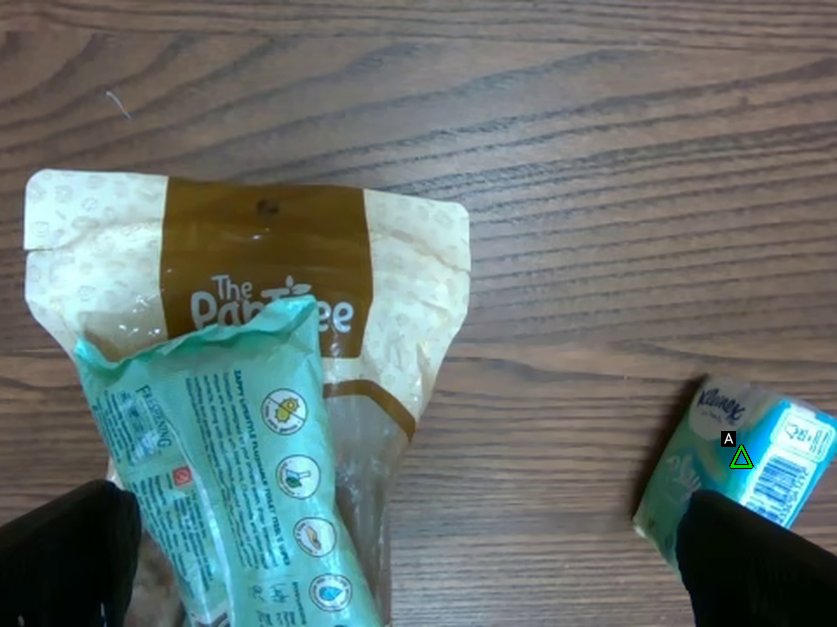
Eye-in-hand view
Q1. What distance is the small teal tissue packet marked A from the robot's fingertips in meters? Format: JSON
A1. {"estimate_m": 0.157}

